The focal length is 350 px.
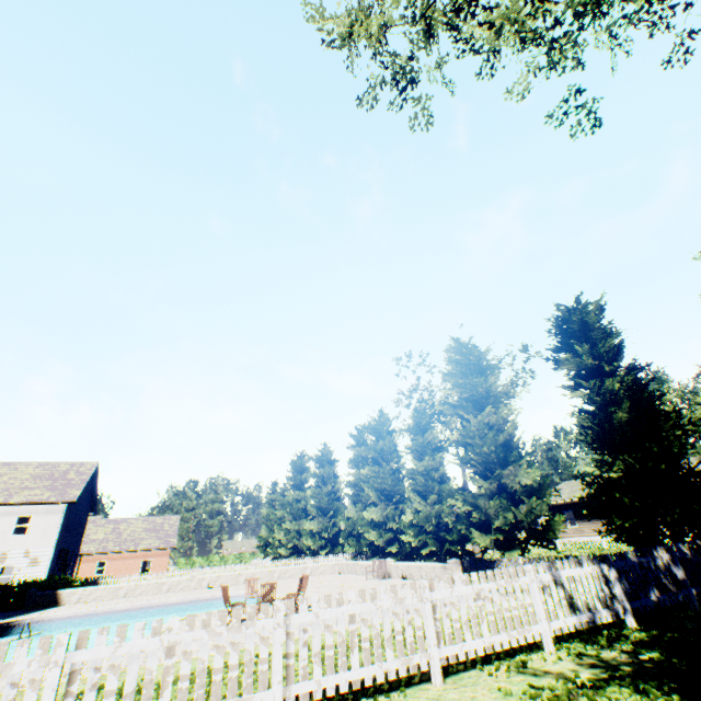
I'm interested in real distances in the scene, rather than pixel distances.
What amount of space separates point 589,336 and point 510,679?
50.2ft

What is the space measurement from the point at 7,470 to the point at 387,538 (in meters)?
35.2

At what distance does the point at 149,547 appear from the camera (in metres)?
46.6

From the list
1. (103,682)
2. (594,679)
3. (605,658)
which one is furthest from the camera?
(103,682)

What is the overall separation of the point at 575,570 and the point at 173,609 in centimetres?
2127

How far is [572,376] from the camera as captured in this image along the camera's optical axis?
16547 mm

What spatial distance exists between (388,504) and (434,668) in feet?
73.6

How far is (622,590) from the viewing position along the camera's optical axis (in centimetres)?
809

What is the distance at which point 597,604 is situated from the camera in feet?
25.4

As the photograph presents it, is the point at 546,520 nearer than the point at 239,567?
Yes

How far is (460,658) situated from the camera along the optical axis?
6.08 metres

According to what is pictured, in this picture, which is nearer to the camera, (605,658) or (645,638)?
(605,658)

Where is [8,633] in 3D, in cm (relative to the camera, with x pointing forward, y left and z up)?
(1644, 1605, -1328)

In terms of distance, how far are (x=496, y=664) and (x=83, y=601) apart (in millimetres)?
26640

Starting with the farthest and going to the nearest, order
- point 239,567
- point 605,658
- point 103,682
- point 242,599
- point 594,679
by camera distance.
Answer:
point 239,567
point 242,599
point 103,682
point 605,658
point 594,679

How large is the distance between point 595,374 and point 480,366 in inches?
269

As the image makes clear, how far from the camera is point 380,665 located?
5.52 metres

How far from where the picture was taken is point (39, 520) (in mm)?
28969

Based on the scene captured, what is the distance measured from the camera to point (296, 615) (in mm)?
5379

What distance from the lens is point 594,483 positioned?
44.7ft

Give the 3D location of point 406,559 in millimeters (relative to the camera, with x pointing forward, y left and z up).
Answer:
(26078, -4197, -15525)

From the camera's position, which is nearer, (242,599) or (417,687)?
(417,687)

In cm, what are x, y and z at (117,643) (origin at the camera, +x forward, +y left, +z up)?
(448, 298, -375)
